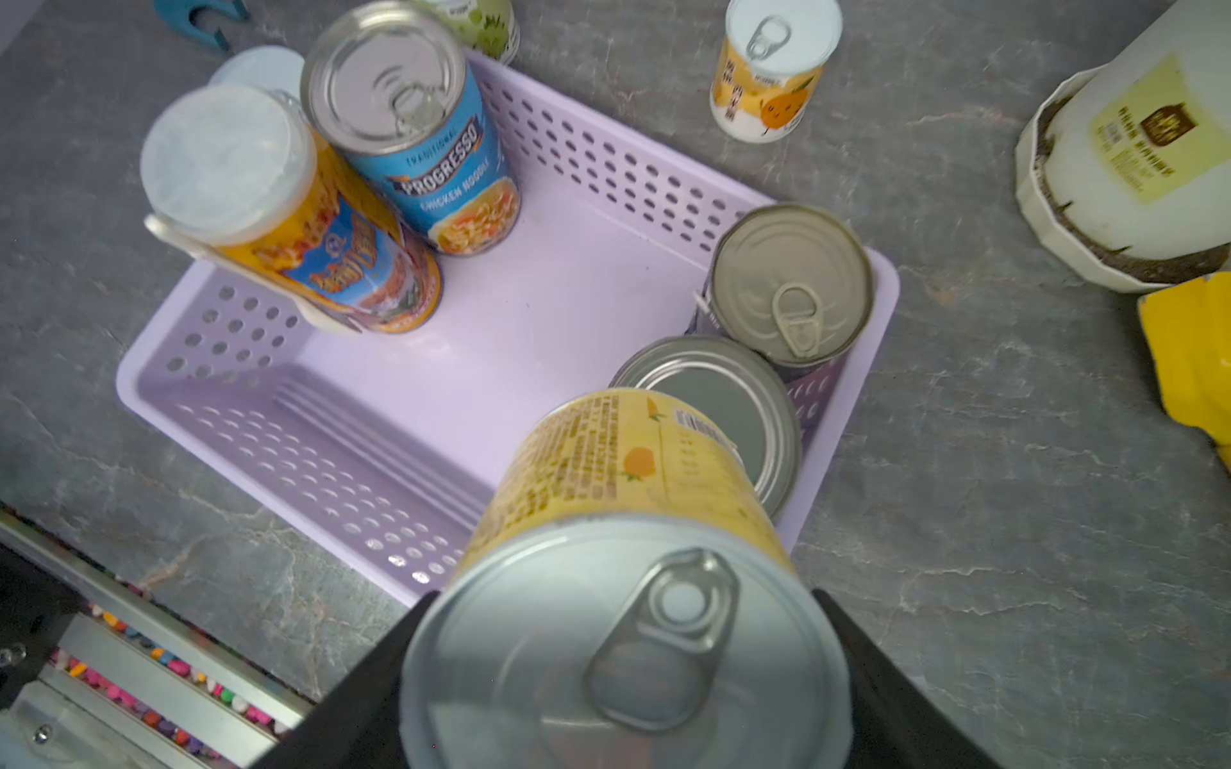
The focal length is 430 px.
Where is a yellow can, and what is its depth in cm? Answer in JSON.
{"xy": [779, 41], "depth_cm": 27.7}
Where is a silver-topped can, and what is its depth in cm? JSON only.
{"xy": [788, 292], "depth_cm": 19.5}
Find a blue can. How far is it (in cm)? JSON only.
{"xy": [391, 94], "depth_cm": 21.4}
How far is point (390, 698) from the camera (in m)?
0.07
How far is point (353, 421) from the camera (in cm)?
29.6
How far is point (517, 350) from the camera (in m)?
0.30
